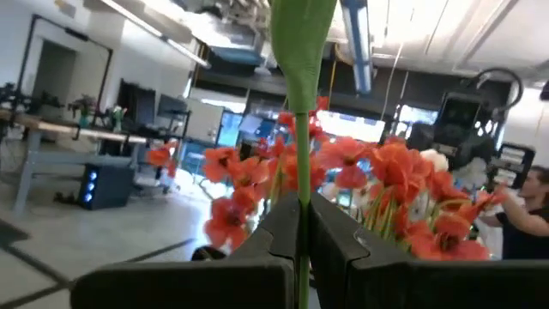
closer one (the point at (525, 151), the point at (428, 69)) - The point at (525, 151).
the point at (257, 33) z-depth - 13 feet.
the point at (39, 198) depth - 9 feet.
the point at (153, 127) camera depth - 12 feet.
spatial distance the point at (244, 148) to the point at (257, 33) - 6 feet.
